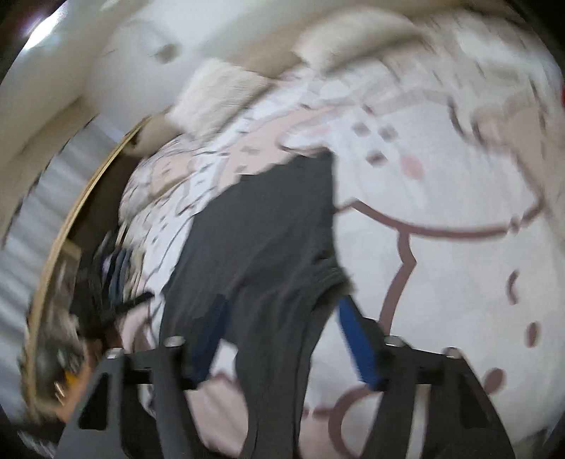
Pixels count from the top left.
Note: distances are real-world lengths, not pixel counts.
Straight-line distance, pixel (379, 181) to pixel (154, 228): 35 centimeters.
Looking through the camera, pixel (227, 243) is about 21 centimeters away.
The range from the camera to pixel (207, 220) is 25 centimeters.
The distance from the camera to pixel (392, 97) is 21 centimeters.
The camera sees pixel (154, 228) at a depth of 33 centimeters.
Pixel (379, 181) has a depth from the camera of 17 centimeters.
Pixel (378, 360) sits 7 centimeters from the camera.
